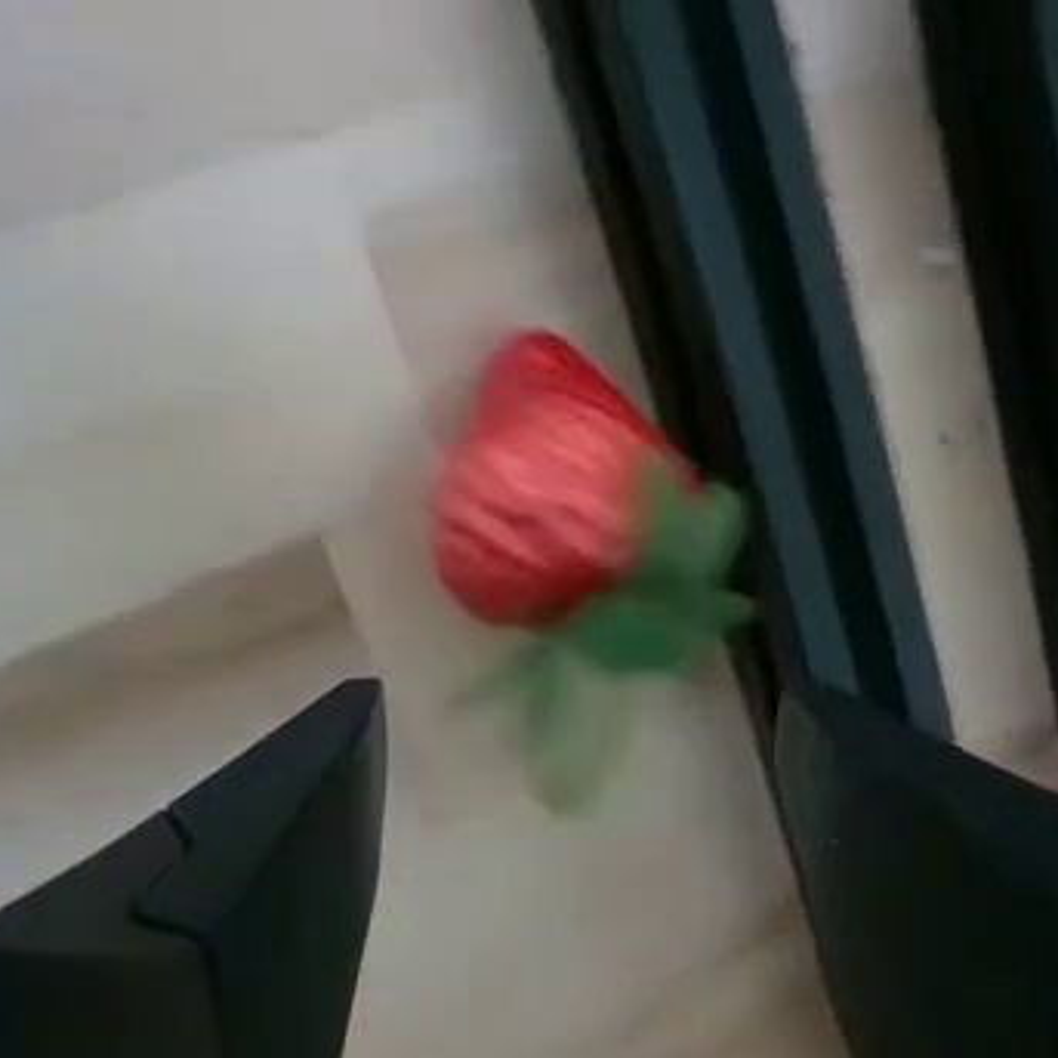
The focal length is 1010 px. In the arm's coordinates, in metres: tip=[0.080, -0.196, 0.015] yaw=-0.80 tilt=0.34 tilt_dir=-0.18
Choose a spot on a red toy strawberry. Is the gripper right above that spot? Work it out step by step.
Red toy strawberry: at (590, 538)
Going straight down, the gripper lands at: (538, 659)
Offset right in the image ≈ 0.002 m
Offset up in the image ≈ 0.019 m
Image right, in the arm's axes = (cos(yaw), sin(yaw)) = (cos(-0.80), sin(-0.80)) = (0.697, -0.717)
Image up, in the arm's axes = (-sin(yaw), cos(yaw)) = (0.717, 0.697)
Move = offset right × image right + offset up × image up = 0.002 × (0.697, -0.717) + 0.019 × (0.717, 0.697) = (0.015, 0.012) m
Target = tip + move = (0.080, -0.196) + (0.015, 0.012) = (0.095, -0.184) m
Length of the move = √(0.015² + 0.012²) = 0.019 m
Lined up (within 0.02 m)? 0.019 < 0.02, so yes
